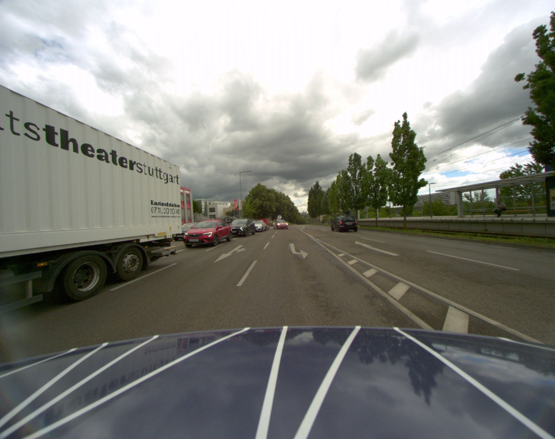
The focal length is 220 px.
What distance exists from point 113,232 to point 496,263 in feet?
35.9

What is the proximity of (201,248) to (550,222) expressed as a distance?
795 inches

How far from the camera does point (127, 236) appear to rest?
578 cm

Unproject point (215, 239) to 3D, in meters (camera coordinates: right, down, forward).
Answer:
(-3.60, 1.16, 12.82)

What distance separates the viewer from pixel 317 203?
50.7m

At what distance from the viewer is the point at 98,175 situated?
16.4 feet

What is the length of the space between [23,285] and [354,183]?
1110 inches

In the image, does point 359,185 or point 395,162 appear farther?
point 359,185

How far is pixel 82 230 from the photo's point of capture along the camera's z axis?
462 centimetres

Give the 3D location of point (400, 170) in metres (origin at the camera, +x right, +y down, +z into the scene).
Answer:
(9.96, -3.93, 16.84)

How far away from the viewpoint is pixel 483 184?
52.1 feet

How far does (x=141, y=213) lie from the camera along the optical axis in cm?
634

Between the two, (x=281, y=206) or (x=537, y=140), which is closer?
(x=537, y=140)

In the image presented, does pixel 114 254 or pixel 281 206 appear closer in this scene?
pixel 114 254

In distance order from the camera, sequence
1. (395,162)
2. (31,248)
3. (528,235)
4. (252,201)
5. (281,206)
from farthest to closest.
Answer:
(281,206) → (252,201) → (395,162) → (528,235) → (31,248)

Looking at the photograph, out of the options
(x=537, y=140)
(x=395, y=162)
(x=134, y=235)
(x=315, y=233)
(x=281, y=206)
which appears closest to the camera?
(x=134, y=235)

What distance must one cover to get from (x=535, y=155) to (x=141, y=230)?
1361 cm

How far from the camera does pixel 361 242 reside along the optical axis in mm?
12751

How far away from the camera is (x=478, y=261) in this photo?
687 cm

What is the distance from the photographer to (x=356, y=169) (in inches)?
1089

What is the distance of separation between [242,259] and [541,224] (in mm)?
17348

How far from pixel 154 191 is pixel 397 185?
55.7ft

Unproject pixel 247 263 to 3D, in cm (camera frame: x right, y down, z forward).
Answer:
(-112, 167, 827)
